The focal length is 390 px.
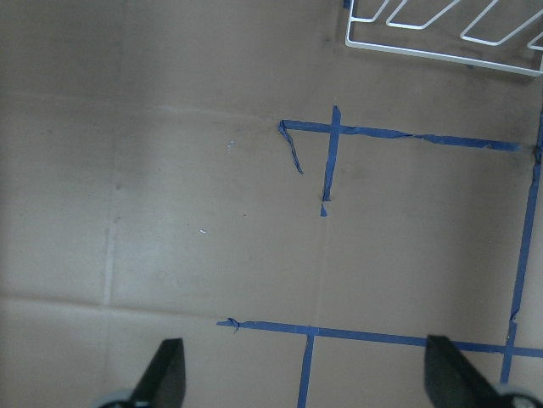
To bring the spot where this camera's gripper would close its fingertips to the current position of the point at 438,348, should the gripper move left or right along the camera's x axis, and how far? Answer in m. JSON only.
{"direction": "right", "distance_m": 0.044}

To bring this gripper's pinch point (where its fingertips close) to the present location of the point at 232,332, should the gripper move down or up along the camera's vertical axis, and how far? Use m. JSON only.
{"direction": "down", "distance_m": 0.097}

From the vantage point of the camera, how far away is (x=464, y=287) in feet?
1.536

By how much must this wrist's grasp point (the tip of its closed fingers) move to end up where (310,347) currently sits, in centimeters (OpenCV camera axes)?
(3.4, 11.5, 31.5)

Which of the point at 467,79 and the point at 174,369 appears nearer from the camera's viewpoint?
the point at 174,369

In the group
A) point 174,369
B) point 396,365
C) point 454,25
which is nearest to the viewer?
point 174,369

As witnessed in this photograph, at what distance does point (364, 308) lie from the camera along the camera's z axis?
1.546 feet

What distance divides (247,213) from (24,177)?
26.6 cm

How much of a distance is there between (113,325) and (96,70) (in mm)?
301

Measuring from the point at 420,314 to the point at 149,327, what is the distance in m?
0.325

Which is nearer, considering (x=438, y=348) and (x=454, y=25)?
(x=438, y=348)

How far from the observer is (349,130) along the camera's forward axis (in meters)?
0.456

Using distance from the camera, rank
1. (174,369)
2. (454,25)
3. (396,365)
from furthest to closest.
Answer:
(396,365) > (454,25) > (174,369)

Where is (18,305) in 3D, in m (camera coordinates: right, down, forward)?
(-0.308, 0.123, 0.474)

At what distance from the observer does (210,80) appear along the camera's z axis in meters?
0.453

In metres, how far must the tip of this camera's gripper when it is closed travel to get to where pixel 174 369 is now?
0.053

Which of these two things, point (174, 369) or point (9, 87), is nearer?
point (174, 369)

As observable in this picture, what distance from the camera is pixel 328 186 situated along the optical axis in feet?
1.512

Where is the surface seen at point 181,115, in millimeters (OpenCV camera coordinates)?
(-105, -102, 456)

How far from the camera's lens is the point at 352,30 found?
447mm

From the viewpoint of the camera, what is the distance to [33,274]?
0.471 meters

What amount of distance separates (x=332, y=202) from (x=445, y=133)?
15.2cm

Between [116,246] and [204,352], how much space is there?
0.540 feet

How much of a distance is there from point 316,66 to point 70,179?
314 mm

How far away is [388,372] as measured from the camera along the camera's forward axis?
476mm

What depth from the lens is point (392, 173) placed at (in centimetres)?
45.9

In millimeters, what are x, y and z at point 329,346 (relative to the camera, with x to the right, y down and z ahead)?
(68, 171, 475)
